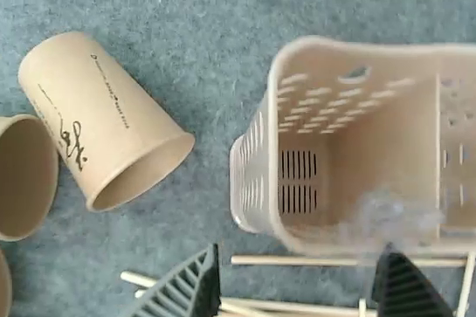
how wide the brown paper cup at pixel 119,143 is?
Answer:
I'd say 55 mm.
From where this photo was taken, how far away is the brown paper cup at pixel 119,143?
Answer:
Approximately 202 mm.
